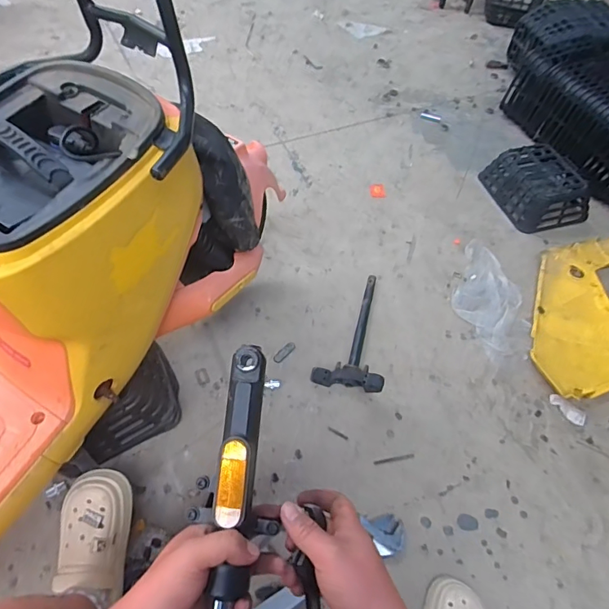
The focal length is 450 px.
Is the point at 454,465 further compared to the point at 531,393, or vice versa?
the point at 531,393

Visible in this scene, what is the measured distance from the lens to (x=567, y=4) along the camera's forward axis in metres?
1.95

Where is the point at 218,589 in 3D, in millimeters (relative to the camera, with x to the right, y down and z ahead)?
(-73, 242, 382)

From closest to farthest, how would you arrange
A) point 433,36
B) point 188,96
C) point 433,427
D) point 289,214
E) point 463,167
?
1. point 188,96
2. point 433,427
3. point 289,214
4. point 463,167
5. point 433,36

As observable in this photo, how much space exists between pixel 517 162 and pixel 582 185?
20.7cm

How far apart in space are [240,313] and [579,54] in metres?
1.53

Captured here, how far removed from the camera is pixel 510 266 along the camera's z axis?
1360 millimetres

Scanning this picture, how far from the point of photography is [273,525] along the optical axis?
41.3 centimetres

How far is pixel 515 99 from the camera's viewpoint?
1763mm

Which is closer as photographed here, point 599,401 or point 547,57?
point 599,401

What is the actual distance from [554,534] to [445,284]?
0.66 metres

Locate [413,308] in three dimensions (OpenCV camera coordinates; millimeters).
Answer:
(299, 11, 1248)

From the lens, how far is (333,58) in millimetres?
2078

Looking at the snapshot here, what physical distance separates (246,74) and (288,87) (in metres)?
0.20

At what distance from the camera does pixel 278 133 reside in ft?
5.54

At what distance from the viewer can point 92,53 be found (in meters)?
0.68

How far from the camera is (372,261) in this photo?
134.8 centimetres

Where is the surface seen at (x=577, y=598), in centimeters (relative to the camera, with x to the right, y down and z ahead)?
(52.0, 56.0, 87.1)

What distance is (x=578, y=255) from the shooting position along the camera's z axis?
1.41 m

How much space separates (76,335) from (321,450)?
23.14 inches

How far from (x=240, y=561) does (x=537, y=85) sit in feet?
6.18

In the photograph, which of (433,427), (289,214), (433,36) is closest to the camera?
(433,427)
